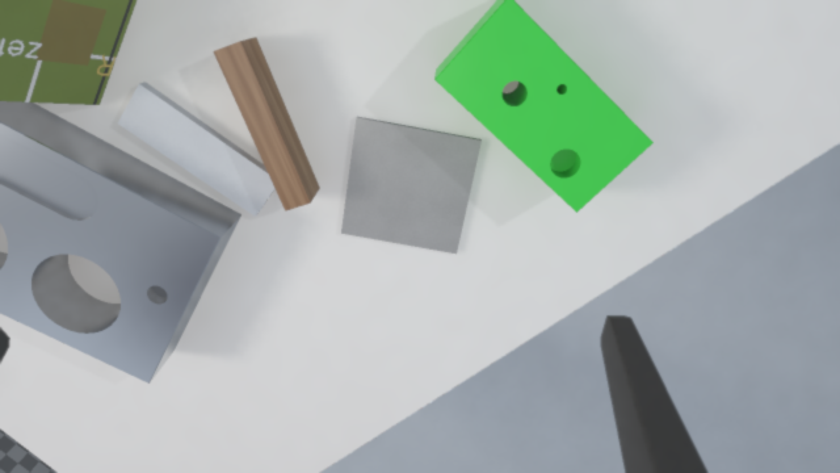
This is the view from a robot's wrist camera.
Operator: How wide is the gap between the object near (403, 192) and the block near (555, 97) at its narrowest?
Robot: ~10 mm
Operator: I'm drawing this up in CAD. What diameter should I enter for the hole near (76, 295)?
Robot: ~46 mm
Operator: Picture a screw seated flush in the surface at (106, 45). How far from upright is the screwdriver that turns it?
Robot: ~66 degrees
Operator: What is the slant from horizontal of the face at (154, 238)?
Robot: ~0 degrees
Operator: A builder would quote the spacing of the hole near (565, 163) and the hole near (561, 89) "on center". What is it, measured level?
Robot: ~32 mm
